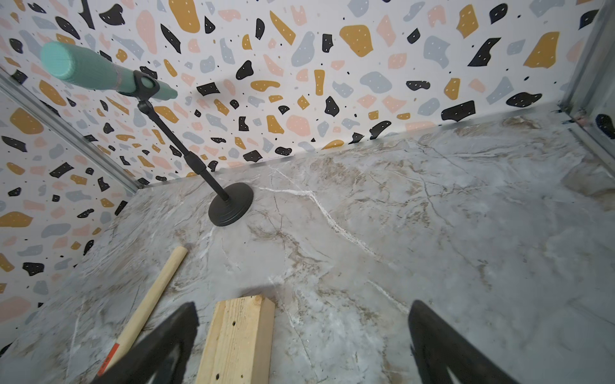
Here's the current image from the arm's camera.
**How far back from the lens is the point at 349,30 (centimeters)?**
Roughly 37.6 centimetres

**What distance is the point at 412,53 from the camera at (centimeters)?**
Roughly 38.0 centimetres

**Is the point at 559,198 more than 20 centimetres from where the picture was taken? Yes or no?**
Yes

